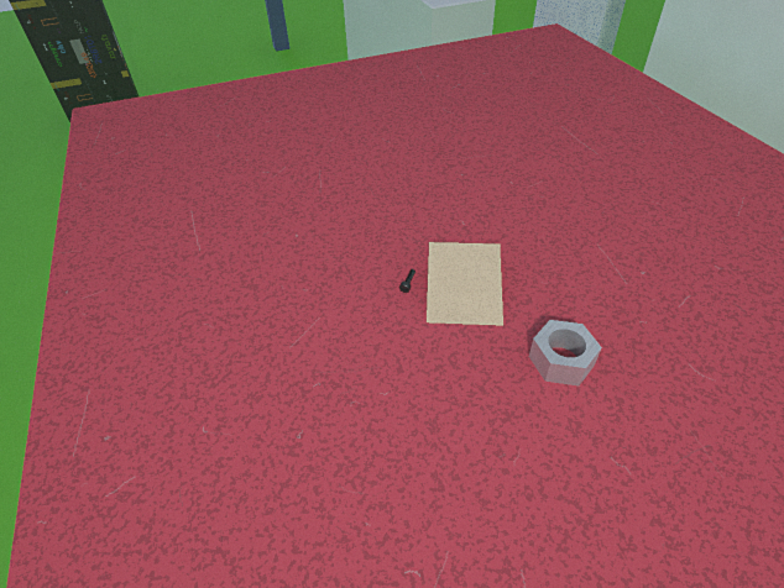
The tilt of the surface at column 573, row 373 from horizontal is 89 degrees.
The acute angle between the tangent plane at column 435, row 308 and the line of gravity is 74 degrees.
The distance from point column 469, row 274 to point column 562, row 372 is 4 inches.
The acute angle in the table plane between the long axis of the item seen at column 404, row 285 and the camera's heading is 21 degrees.
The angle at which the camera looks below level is 46 degrees.
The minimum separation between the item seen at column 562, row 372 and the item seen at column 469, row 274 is 1 inch.
